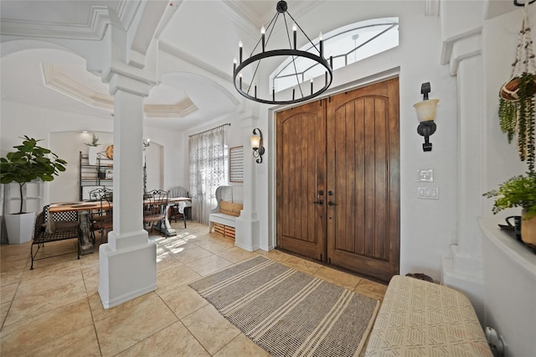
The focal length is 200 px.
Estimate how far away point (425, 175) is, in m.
1.962
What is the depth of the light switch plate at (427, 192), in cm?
194.8
